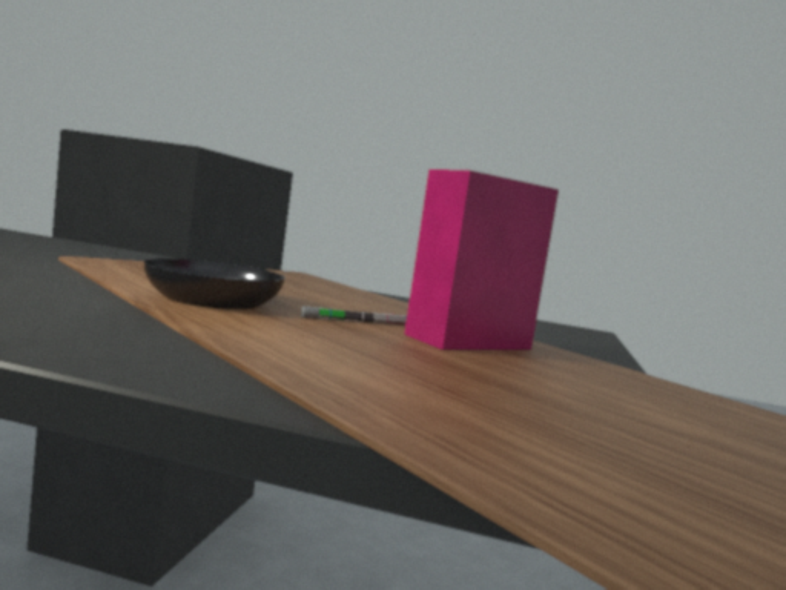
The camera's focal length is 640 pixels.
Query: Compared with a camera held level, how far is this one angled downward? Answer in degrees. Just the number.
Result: 7
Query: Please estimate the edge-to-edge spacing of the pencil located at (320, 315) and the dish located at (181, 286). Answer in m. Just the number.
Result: 0.026
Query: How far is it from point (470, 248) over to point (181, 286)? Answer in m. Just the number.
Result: 0.212
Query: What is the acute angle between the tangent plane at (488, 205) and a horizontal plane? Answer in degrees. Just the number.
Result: 90
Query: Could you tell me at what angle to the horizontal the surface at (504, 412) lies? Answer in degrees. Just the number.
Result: 0
